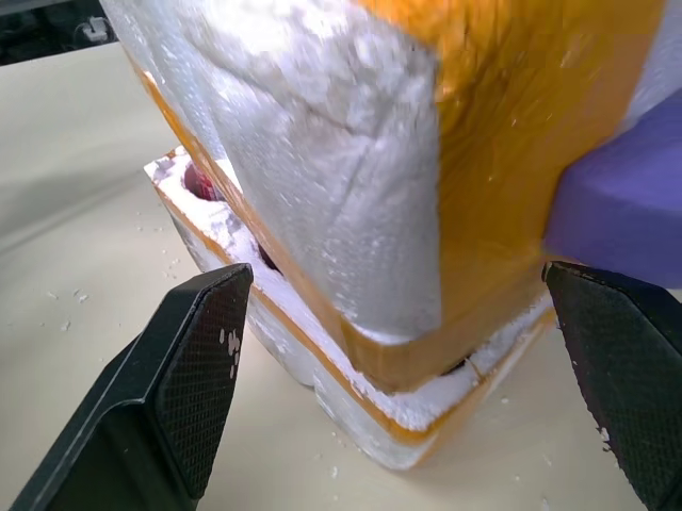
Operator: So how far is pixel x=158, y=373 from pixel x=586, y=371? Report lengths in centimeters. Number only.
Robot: 8.0
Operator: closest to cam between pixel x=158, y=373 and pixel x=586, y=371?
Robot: pixel x=158, y=373
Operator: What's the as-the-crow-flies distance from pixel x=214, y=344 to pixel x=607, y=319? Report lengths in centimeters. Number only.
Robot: 7.3
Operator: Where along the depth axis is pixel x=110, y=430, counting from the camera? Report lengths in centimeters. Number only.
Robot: 5.6
